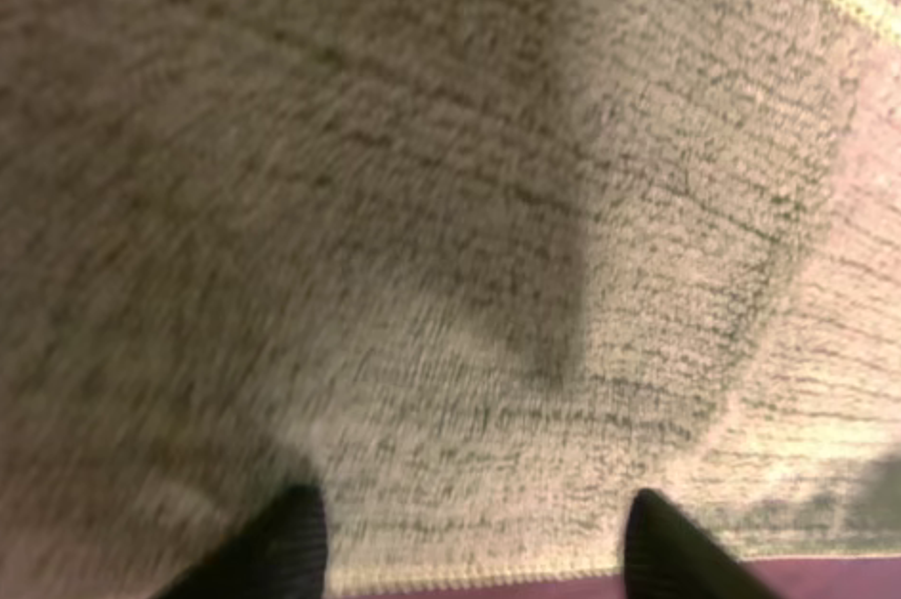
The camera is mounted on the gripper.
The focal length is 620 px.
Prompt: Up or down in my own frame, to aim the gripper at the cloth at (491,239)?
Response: Up.

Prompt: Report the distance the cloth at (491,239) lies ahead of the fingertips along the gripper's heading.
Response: Roughly 0.8in.

